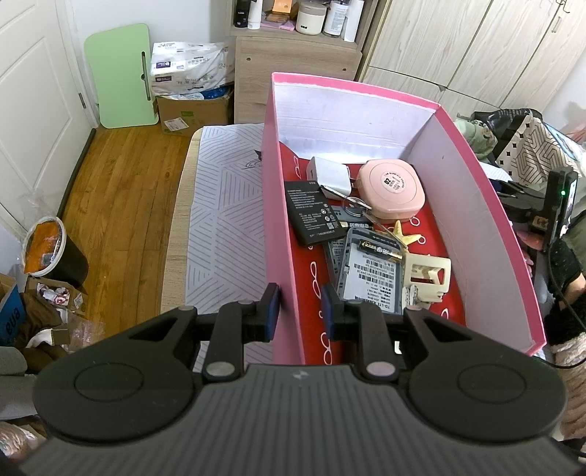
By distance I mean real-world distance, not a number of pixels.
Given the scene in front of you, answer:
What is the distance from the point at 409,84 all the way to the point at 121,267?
1349 millimetres

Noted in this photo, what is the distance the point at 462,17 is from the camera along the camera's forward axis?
634 mm

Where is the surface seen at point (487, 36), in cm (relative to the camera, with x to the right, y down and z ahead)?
(73.7, -73.4, 67.8)

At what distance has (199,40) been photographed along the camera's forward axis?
101.8 cm

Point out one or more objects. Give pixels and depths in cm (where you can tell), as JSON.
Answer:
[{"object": "pink box", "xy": [476, 204], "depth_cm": 24.0}, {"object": "black battery", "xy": [311, 216], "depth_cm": 24.4}, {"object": "yellow star clip", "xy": [403, 236], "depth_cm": 27.7}, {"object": "green board", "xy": [117, 73], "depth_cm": 100.9}, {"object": "white charger", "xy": [329, 178], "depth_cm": 28.2}, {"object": "bin", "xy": [48, 252]}]

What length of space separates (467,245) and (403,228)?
3.01 inches

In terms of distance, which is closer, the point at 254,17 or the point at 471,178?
the point at 471,178

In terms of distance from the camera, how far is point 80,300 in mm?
748

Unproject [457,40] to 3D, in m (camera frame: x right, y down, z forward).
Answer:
(0.599, -0.694, 0.726)

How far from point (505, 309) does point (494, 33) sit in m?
1.11

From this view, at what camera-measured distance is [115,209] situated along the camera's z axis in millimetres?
1023

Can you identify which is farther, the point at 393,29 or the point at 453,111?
the point at 453,111

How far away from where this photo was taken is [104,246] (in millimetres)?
931

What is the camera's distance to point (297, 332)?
121mm

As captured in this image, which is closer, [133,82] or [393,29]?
[393,29]

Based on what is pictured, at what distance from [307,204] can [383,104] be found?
151 millimetres

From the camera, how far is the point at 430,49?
78.4 centimetres

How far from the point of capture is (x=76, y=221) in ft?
3.13
